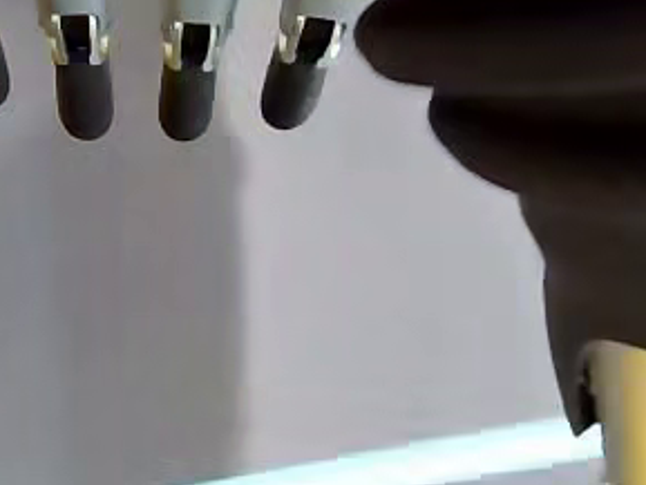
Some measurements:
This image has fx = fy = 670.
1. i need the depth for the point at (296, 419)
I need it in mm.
approx. 684 mm
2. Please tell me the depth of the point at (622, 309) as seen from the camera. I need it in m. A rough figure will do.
approx. 0.11 m
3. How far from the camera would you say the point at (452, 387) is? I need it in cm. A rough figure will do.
approx. 67 cm
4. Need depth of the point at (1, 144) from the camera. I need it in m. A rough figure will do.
approx. 0.62 m
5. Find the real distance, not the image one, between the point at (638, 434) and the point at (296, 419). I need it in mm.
approx. 577 mm
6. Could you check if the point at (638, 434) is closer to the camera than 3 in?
no
